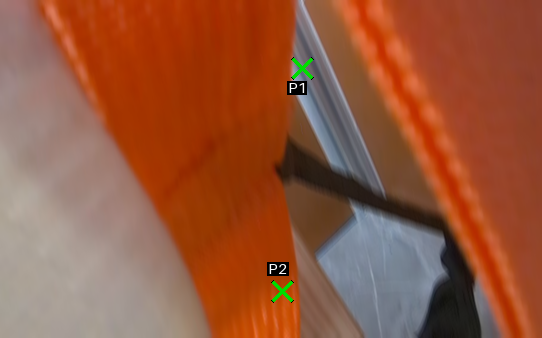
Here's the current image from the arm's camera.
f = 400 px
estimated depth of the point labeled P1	561 mm
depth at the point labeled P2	124 mm
